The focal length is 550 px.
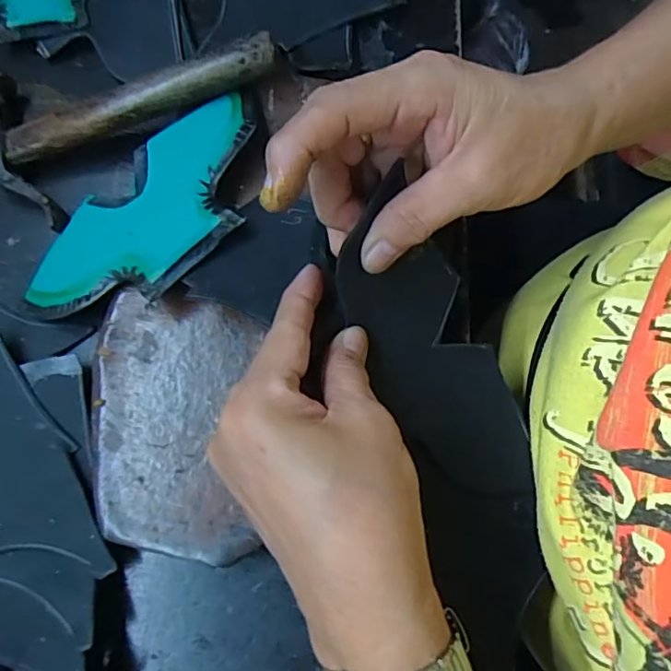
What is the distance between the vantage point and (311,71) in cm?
33.1

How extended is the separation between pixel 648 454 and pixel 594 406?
58 millimetres

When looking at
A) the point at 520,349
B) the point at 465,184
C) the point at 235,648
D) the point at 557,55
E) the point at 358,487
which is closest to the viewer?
the point at 358,487

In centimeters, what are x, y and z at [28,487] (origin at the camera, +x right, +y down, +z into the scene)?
(-15.5, 7.7, 27.8)

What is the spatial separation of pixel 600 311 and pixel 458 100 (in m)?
0.114

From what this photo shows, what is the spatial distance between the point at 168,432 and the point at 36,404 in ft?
0.248

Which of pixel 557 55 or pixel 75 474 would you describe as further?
pixel 557 55

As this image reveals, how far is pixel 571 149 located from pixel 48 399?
11.09 inches

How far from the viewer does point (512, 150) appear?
0.704ft

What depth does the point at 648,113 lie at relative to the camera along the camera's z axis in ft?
0.800

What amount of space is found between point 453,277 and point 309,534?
151 mm

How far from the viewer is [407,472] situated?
0.650 ft

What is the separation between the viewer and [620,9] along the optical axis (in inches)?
48.96

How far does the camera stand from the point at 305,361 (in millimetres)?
220

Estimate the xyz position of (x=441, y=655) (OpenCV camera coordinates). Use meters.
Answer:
(0.035, 0.104, 0.179)

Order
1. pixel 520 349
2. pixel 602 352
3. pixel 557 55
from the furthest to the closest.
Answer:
pixel 557 55, pixel 520 349, pixel 602 352

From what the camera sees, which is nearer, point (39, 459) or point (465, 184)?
point (465, 184)

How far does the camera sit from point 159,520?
0.267 m

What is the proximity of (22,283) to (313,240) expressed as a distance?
0.590 ft

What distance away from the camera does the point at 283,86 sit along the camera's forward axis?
0.328 m

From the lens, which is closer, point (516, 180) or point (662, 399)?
point (662, 399)

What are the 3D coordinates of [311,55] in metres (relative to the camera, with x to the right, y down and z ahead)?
(-0.015, -0.172, 0.339)

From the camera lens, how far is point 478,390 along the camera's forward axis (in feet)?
0.926
